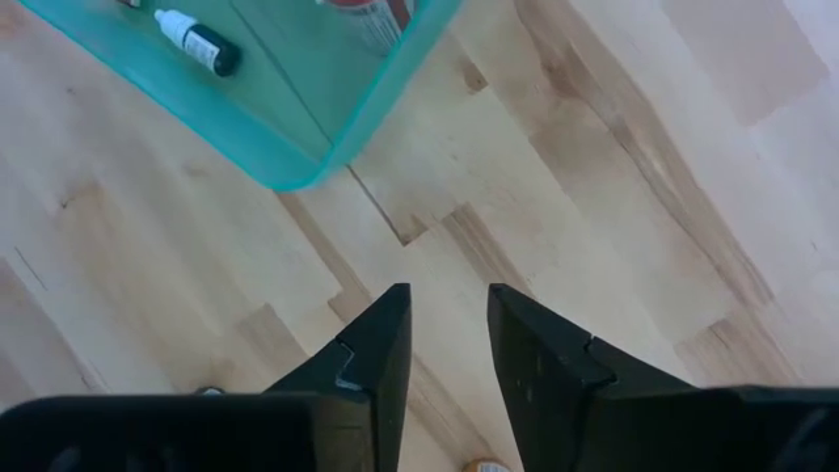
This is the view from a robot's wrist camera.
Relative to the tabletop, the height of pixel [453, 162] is 0 mm.
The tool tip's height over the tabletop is 128 mm.
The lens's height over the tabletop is 235 mm.
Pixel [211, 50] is 18 mm above the tabletop.
